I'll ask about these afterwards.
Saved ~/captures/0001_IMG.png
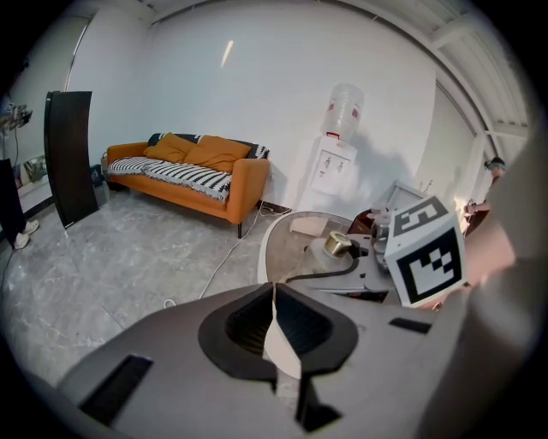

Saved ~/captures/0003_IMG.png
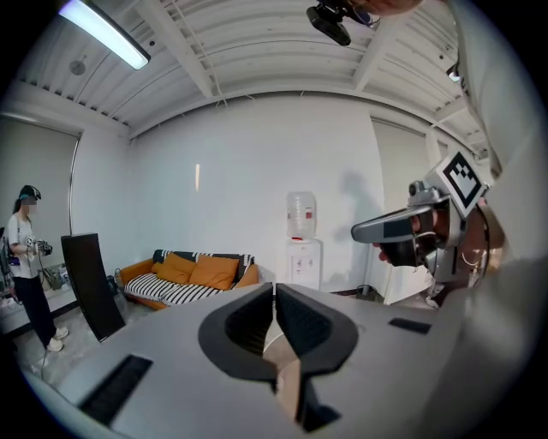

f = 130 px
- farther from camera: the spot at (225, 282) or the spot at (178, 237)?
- the spot at (178, 237)
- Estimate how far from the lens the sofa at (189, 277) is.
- 52.0 inches
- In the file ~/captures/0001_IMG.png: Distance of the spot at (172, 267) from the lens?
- 23.9 inches
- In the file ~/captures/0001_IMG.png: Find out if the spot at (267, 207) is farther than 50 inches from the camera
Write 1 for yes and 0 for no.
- 1
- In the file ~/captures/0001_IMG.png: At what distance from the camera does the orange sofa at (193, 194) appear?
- 29.6 inches
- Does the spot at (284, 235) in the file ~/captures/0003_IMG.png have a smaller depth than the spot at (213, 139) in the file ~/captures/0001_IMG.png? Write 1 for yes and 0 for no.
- 0
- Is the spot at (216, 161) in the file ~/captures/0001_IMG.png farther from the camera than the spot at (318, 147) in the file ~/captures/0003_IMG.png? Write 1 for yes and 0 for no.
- 0
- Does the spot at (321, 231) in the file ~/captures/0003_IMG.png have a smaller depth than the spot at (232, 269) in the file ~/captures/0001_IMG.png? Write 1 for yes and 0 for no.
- 0
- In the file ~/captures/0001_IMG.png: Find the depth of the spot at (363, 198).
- 51.3 inches
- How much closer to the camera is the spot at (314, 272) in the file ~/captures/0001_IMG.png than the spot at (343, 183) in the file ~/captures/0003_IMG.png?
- 50.0 inches
